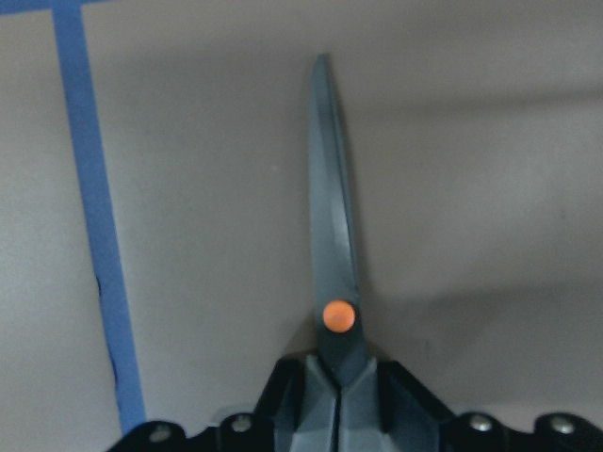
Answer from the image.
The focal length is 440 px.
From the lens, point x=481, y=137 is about 13.8 cm away.
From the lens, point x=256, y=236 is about 14.6 cm away.
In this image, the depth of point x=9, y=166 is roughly 14.8 cm.
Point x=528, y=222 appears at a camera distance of 14.1 cm.
